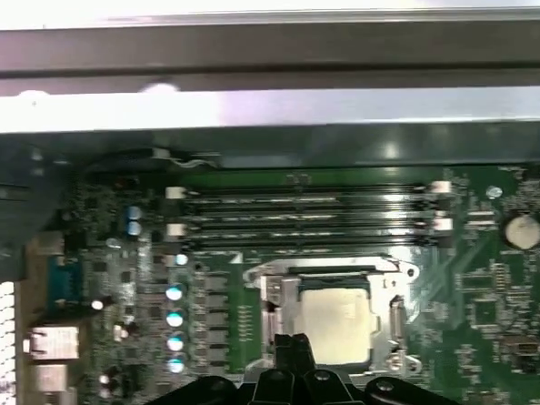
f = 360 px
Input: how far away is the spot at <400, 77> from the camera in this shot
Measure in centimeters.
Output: 6.6 cm.
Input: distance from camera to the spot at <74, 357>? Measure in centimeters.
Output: 18.2 cm.
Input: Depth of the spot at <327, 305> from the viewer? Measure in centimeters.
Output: 20.4 cm.
